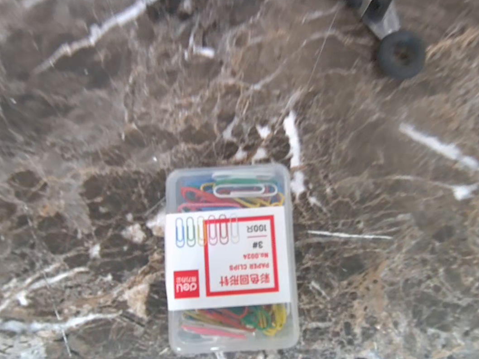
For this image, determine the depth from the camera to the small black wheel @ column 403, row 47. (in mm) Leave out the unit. 148
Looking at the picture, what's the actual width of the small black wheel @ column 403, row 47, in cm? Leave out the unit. 2.3
